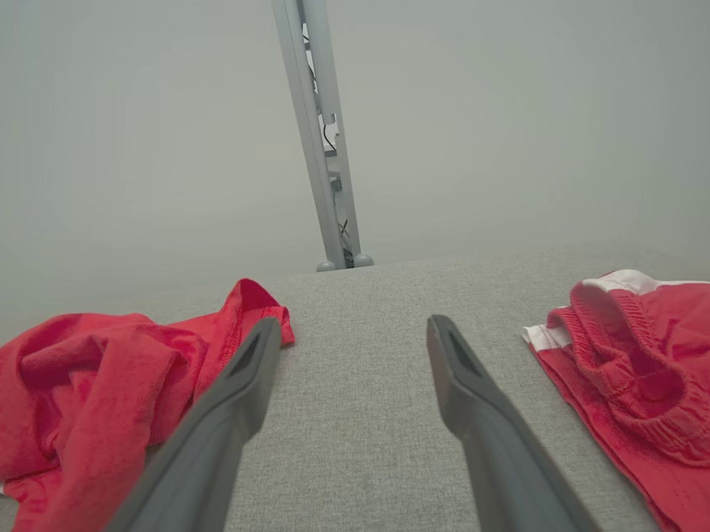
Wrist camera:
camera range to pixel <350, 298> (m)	0.367
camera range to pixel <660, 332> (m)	0.219
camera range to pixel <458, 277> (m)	0.381
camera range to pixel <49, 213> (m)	0.682
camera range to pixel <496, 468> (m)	0.062
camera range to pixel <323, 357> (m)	0.283
